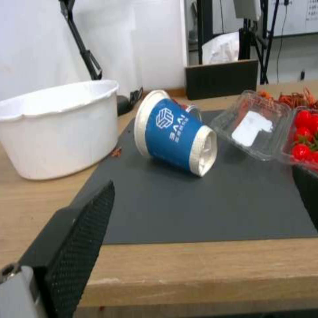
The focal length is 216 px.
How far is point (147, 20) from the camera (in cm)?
68.0
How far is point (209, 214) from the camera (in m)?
0.259
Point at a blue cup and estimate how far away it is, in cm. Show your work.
Pixel: (172, 133)
Endpoints: (136, 117), (217, 147)
Apparent span = sqrt((217 - 136)**2 + (147 - 117)**2) = 86 px
Physical span ~ 13.3 cm
Depth = focal length * physical span / apparent span = 216 * 13.3 / 86 = 33.4 cm
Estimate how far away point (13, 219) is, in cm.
29.6
